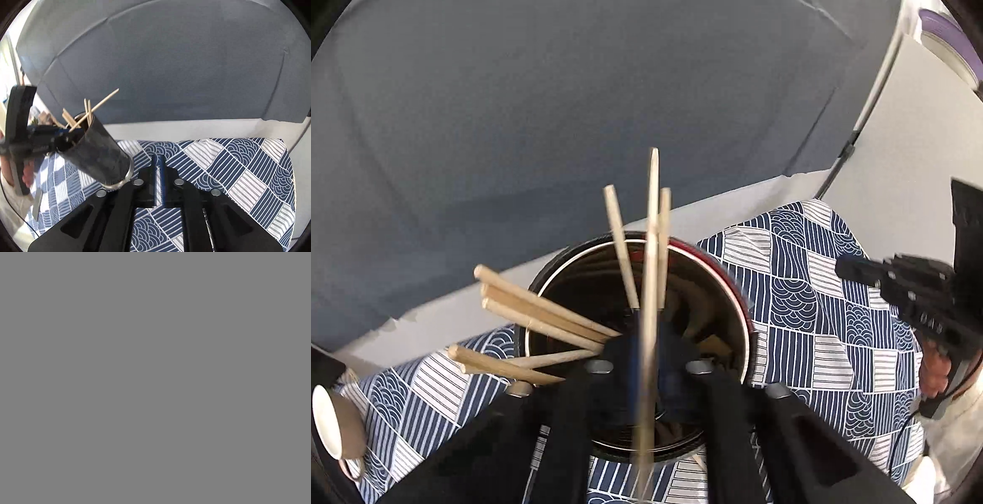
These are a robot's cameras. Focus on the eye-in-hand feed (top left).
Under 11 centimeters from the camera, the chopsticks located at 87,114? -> nope
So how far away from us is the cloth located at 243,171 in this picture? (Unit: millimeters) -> 197 millimeters
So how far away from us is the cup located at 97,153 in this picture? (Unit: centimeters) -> 18.6 centimeters
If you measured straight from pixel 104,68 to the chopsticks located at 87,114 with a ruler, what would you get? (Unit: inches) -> 5.1 inches
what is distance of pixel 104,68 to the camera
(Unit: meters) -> 0.242 meters
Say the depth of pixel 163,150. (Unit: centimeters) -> 29.5 centimeters
